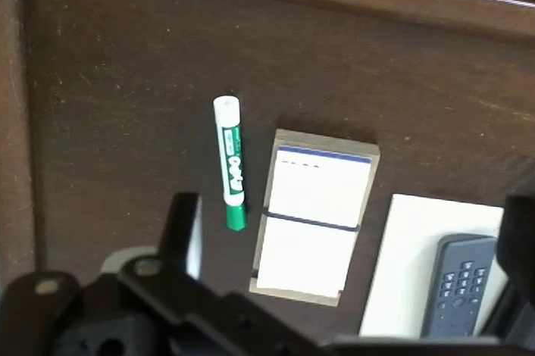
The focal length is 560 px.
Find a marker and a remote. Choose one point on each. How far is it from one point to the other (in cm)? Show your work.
Marker: pixel (230, 163), depth ~ 43.9 cm
Remote: pixel (461, 289), depth ~ 45.3 cm
Offset across the image ~ 21.4 cm
Depth offset = 45.3 - 43.9 = 1.4 cm
Straight-line distance = sqrt(offset across the image**2 + depth offset**2) = sqrt(21.4**2 + 1.4**2) = 21.4 cm
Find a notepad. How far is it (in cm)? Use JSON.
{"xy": [318, 190], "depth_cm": 43.2}
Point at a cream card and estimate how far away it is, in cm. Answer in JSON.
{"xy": [405, 267], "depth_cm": 47.5}
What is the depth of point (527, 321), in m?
0.449
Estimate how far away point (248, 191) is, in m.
0.466
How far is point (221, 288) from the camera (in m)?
0.517
